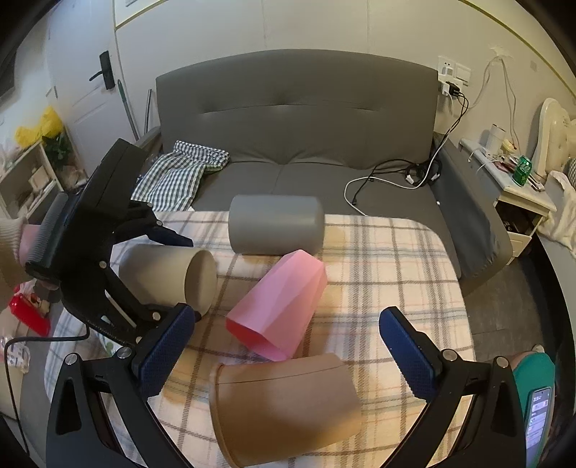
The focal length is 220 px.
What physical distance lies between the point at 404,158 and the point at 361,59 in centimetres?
40.0

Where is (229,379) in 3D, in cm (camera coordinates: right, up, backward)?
(-3.6, -8.5, -11.3)

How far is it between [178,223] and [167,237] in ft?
0.38

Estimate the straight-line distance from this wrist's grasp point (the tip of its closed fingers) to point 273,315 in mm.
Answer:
36

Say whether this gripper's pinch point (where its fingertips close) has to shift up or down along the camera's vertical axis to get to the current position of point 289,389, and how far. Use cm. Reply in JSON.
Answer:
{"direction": "down", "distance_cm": 5.1}

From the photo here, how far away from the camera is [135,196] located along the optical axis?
0.64 metres

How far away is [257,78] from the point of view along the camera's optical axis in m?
0.63

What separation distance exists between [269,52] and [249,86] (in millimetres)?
149

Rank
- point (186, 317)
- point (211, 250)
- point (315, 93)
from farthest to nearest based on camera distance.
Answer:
point (315, 93)
point (211, 250)
point (186, 317)

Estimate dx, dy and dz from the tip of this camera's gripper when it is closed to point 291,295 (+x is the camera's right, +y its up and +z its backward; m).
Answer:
(0.001, -0.006, -0.044)

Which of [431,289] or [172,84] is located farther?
[172,84]

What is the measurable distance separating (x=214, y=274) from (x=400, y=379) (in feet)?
0.73

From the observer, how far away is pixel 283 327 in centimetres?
15.5

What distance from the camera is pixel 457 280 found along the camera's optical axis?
228 millimetres

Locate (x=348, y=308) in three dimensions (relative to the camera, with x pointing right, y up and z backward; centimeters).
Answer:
(6.4, -7.0, -22.1)

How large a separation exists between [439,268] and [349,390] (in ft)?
0.72

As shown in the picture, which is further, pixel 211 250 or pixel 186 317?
pixel 211 250

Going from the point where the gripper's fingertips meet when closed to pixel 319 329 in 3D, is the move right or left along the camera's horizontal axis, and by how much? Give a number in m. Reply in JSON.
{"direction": "right", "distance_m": 0.030}

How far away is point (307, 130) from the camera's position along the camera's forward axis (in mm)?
726

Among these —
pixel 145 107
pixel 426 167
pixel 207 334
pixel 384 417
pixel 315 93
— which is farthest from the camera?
pixel 145 107

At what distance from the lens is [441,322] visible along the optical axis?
0.20 m

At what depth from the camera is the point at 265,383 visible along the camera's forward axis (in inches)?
4.43

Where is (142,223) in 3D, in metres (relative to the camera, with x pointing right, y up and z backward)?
(-0.148, 0.018, -0.190)

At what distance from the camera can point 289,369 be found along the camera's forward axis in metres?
0.13

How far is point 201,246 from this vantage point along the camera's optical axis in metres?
0.29

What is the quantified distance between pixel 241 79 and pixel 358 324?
831 mm

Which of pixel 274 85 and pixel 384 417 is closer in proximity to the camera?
pixel 384 417
